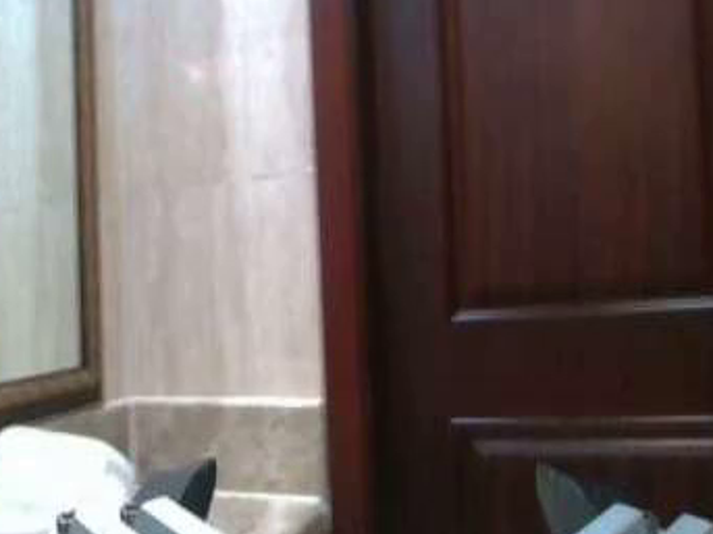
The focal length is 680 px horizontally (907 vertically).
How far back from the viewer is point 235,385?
1159mm

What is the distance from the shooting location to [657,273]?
3.500 feet

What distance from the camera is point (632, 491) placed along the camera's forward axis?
1.077 metres

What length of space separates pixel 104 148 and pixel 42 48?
0.216 m

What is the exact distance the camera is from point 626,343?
107.9 centimetres

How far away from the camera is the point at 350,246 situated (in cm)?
108.9

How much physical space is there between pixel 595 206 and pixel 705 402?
0.905ft

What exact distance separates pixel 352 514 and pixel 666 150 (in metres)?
0.650

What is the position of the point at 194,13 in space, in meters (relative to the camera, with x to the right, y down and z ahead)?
(-0.289, -0.339, 1.204)

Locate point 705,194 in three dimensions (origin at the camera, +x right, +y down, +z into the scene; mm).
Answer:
(533, -84, 1046)

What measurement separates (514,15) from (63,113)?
2.730 feet

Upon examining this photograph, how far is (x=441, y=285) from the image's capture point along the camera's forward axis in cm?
116.2

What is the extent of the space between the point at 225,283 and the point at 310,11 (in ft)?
1.221

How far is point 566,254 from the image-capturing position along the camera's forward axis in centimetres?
110.7

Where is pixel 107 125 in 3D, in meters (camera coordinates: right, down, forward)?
(-0.457, -0.195, 1.236)

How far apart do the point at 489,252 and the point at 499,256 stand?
1.8 centimetres

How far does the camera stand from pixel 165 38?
121.9cm

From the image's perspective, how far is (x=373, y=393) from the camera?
1.111 metres
